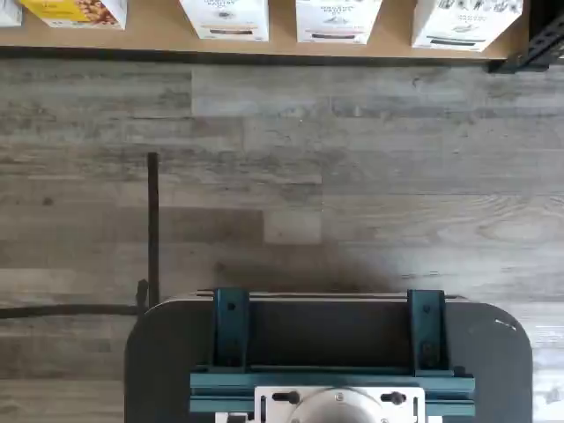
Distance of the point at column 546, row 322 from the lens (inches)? about 38.8 in
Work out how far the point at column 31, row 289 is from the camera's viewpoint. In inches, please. about 39.7 in
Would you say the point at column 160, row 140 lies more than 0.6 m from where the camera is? yes
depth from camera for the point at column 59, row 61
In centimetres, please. about 100.4 cm
